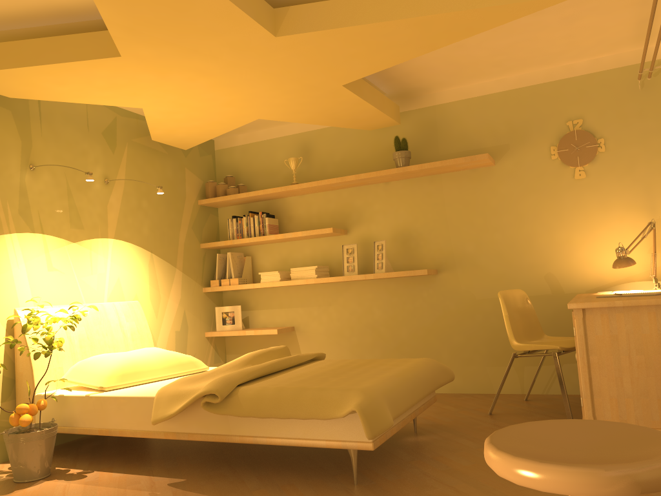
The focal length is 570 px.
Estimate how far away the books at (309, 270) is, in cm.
487.6
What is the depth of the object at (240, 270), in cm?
517.8
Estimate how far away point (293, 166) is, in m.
4.956
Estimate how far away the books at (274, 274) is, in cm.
502.5
